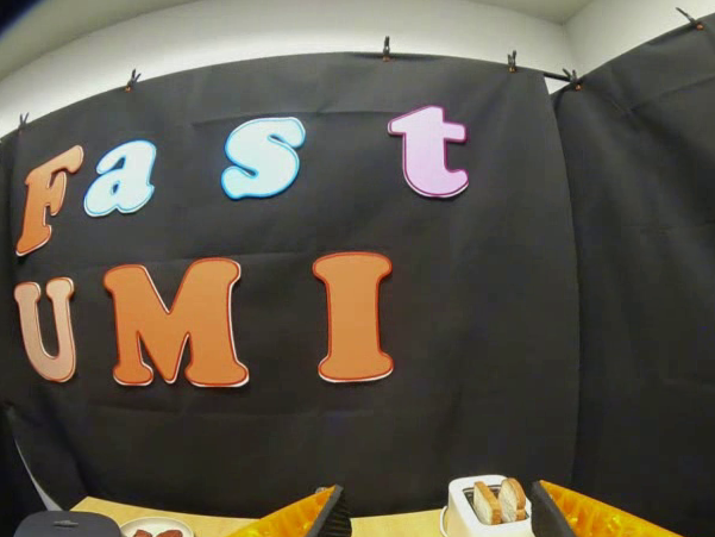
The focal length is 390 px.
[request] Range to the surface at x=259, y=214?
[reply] I'd say 86.1 centimeters.
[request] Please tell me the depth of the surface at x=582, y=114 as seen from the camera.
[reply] Estimated at 90.0 centimeters.
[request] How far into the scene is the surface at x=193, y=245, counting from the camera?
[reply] That's 84.5 centimeters.
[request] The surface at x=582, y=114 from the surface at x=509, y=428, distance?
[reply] Roughly 102.7 centimeters in a straight line.
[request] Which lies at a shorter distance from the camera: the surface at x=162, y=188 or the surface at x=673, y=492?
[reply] Closer: the surface at x=673, y=492
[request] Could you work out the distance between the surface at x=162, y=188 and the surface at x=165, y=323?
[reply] Roughly 37.3 centimeters in a straight line.
